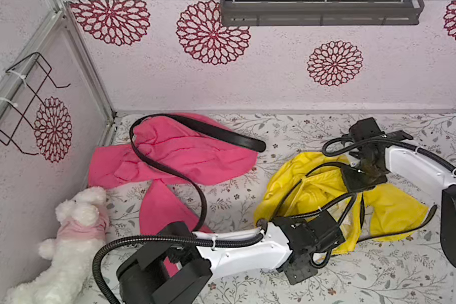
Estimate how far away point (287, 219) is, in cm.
66.5
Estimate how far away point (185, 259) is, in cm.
50.8
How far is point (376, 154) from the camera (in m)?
0.74
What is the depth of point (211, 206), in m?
1.01
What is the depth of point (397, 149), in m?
0.69
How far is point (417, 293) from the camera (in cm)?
87.0
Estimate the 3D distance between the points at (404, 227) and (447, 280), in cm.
15.0
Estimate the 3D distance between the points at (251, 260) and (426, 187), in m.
0.32
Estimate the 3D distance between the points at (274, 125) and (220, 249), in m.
0.72
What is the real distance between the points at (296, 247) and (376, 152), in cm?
25.7
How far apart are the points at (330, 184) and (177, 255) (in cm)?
53.5
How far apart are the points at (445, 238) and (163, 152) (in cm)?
76.5
